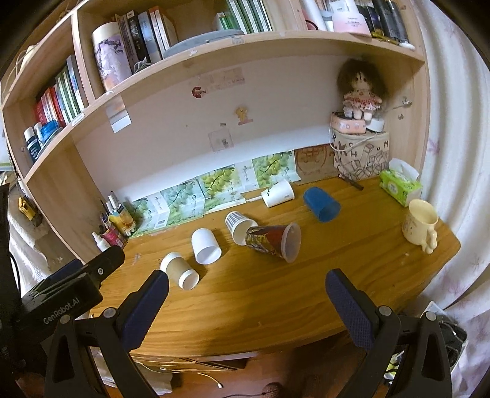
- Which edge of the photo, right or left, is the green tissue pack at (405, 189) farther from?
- left
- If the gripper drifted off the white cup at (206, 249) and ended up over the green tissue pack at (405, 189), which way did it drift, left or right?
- right
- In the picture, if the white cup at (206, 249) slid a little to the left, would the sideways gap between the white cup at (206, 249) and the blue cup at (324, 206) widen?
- yes
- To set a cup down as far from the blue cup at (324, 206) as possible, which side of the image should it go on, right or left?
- left
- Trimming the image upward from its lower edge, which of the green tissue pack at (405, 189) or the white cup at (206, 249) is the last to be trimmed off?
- the green tissue pack
